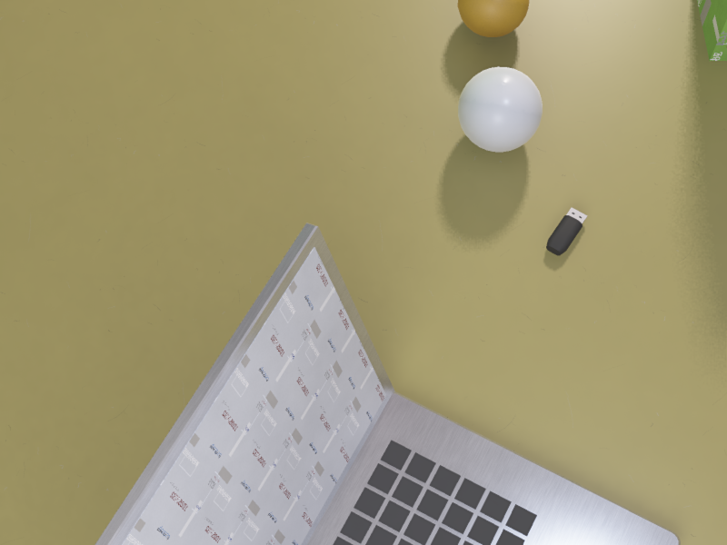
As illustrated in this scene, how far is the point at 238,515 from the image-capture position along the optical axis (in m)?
0.60

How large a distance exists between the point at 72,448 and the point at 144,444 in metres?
0.05

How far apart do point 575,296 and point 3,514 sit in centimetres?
44.1

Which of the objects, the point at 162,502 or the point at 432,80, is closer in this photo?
the point at 162,502

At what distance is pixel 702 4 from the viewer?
2.954 ft

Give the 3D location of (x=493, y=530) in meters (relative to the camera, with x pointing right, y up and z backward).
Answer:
(0.087, -0.172, -0.697)

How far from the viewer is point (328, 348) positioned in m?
0.64

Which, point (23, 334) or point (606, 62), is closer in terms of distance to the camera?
point (23, 334)

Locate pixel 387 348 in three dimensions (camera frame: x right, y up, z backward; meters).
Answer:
(0.018, -0.056, -0.773)

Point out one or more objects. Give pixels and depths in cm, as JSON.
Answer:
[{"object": "plug", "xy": [565, 232], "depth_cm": 80.3}, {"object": "ball", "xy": [500, 109], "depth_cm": 79.6}]

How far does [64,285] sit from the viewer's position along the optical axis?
0.81 m

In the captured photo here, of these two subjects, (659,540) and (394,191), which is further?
(394,191)

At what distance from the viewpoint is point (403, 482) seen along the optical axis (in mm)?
713

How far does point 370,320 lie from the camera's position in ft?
2.57

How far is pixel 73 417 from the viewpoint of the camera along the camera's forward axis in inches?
29.73

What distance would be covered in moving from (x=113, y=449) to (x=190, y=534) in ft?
0.65

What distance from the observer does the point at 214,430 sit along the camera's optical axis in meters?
0.55

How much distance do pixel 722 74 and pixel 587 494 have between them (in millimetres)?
392
